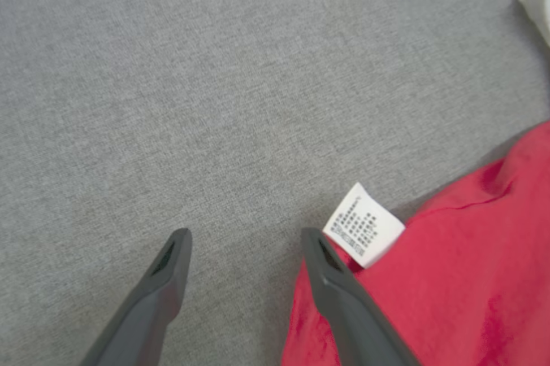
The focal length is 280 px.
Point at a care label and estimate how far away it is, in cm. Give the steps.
Location: (363, 224)
Opposite edges: (338, 205), (387, 248)
Size in the image = sqrt((387 - 338)^2 + (248 - 205)^2) = 65 px
True size ≈ 2.8 cm
Depth = focal length * true size / size in the image = 280 * 2.8 / 65 = 12.1 cm
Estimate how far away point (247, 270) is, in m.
0.124
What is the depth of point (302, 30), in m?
0.152
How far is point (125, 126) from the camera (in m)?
0.130
